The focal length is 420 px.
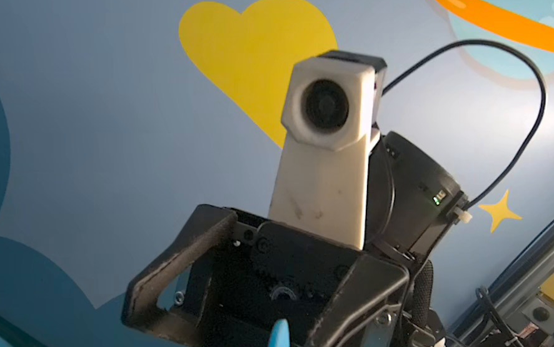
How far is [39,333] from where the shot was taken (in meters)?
0.707

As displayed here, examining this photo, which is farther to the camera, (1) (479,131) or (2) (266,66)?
(1) (479,131)

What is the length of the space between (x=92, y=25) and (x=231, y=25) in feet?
0.669

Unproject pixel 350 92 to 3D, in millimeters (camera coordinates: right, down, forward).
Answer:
(29, -29, 181)

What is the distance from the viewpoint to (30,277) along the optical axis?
68.9 cm

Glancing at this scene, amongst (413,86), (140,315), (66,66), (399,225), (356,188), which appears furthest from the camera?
(413,86)

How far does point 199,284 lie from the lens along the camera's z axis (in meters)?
0.202

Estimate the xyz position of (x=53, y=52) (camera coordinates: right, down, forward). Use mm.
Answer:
(-336, -164, 631)

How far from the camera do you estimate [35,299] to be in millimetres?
697

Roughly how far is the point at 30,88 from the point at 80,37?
0.108 metres

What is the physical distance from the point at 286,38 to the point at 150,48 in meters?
0.203

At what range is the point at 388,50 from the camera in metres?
0.676

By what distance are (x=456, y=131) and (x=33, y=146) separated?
0.675 m

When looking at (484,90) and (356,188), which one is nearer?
(356,188)

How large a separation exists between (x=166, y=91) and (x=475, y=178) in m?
0.519

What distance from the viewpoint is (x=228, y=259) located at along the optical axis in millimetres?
213

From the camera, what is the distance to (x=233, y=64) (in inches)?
25.93

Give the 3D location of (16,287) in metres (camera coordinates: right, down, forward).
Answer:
(-0.459, 0.188, 0.690)

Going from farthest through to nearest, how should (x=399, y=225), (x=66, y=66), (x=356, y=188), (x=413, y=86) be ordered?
(x=413, y=86)
(x=66, y=66)
(x=399, y=225)
(x=356, y=188)

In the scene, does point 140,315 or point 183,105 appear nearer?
point 140,315

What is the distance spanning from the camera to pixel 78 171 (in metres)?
0.666

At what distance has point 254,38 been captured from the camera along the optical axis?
655 millimetres

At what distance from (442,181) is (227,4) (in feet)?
1.583
